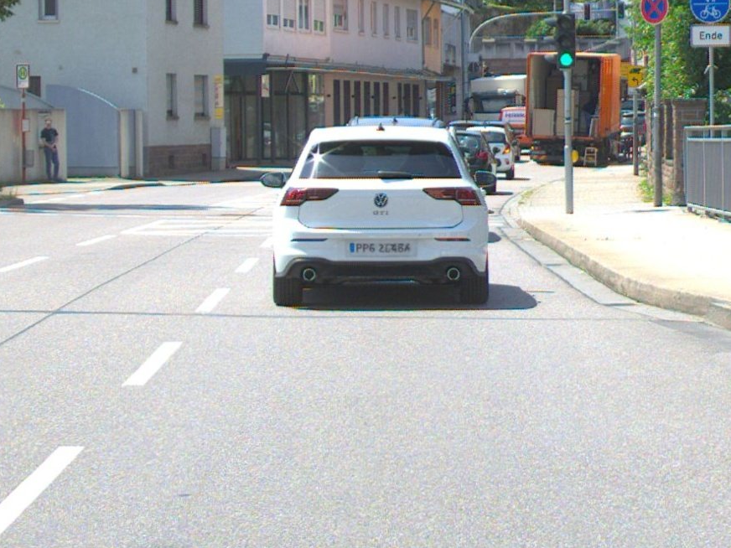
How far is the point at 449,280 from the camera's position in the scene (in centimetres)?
2282

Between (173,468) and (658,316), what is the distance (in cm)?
879

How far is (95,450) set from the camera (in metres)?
13.5

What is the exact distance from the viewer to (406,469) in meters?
12.7

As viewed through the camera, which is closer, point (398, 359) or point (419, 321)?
point (398, 359)

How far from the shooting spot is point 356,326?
20.6 meters

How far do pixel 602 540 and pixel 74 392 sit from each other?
5.93 metres

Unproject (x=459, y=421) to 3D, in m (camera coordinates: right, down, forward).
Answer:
(0.48, 0.74, 14.49)

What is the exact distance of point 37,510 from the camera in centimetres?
1148

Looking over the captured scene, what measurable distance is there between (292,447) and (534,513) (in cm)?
244

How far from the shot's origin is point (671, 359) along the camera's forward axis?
17.7 m

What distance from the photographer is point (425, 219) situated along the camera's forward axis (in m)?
22.4

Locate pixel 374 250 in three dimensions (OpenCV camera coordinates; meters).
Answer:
(0.07, -0.17, 22.14)

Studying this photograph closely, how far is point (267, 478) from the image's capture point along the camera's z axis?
12341 millimetres

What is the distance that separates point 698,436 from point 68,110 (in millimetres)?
63514

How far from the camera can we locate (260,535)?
35.2 ft

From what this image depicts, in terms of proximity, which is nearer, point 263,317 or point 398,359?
point 398,359

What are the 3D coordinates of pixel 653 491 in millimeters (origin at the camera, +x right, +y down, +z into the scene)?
(1190, 894, 11870)

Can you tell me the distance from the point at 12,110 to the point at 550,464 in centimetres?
6071

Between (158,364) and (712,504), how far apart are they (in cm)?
685
